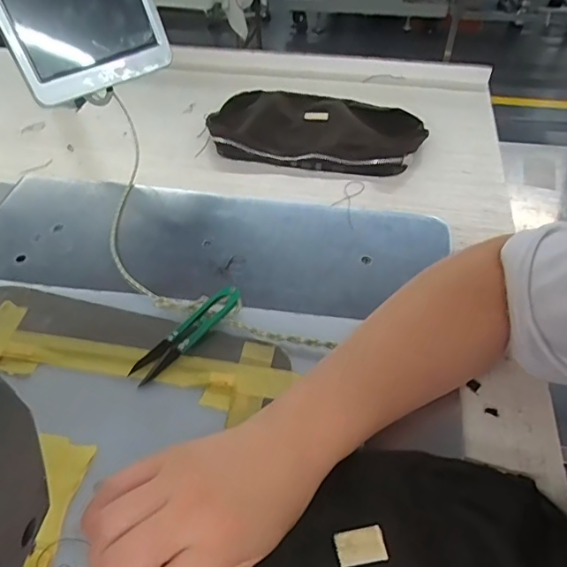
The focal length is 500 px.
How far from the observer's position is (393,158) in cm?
55.3

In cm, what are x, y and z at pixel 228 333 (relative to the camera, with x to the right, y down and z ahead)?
(-4.5, 4.0, 40.2)

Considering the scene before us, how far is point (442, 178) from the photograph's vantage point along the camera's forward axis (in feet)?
1.818

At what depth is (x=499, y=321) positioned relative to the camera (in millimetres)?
338

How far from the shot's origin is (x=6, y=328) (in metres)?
0.406

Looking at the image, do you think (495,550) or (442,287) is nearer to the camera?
(495,550)

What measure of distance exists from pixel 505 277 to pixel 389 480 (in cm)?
15.6

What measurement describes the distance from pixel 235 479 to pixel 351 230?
0.962ft

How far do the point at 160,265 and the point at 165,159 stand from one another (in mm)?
174

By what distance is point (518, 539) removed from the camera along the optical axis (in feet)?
0.985

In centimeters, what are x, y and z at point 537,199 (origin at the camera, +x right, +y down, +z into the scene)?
(43.6, -14.5, 85.3)

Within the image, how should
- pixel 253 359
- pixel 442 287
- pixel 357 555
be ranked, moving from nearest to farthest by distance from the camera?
1. pixel 357 555
2. pixel 442 287
3. pixel 253 359

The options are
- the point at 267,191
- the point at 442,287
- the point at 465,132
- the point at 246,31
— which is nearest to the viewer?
the point at 442,287

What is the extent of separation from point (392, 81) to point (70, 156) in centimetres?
45.8

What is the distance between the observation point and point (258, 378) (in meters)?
0.373

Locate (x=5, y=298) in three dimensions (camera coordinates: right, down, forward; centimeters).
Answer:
(-23.8, 1.3, 42.5)

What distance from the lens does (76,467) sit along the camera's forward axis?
33.2 cm

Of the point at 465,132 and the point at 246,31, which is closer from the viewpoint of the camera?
the point at 465,132

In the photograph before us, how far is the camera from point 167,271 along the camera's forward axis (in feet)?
1.470

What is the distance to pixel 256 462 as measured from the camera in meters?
0.267

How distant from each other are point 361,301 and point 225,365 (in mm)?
130

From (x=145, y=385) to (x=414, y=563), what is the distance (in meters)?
0.217

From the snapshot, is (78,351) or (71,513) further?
(78,351)
